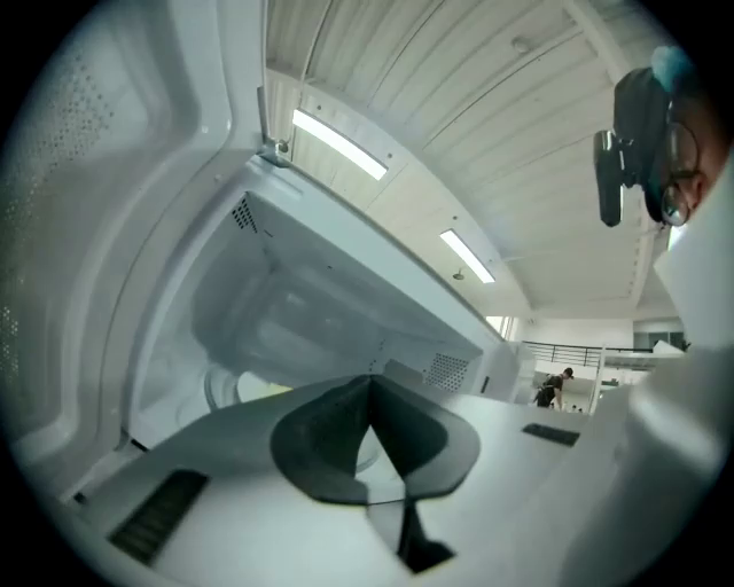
Which has the lower depth value, the surface at (397,135) or the surface at (406,188)? surface at (397,135)
Compare the surface at (461,158) with the surface at (335,166): which one is closer to the camera? surface at (461,158)
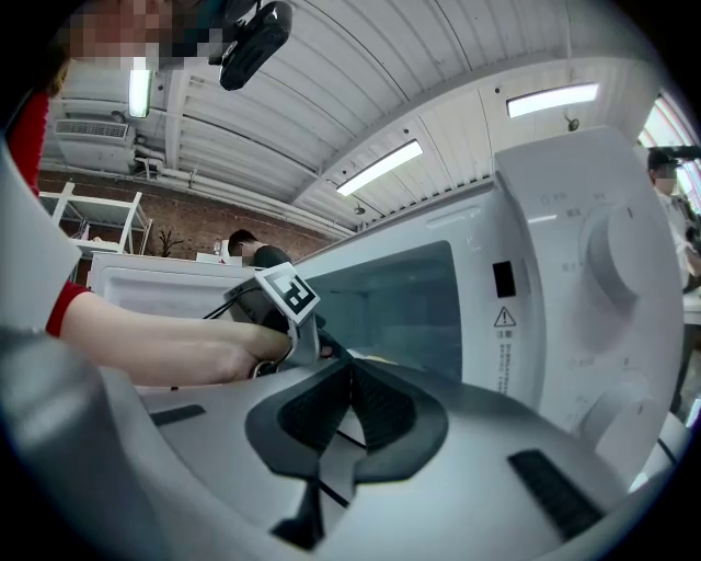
Which has the lower depth value, the surface at (432,195) or the surface at (355,219)? surface at (432,195)
Compare the surface at (487,217) with the surface at (276,309): which one is closer to the camera? surface at (487,217)
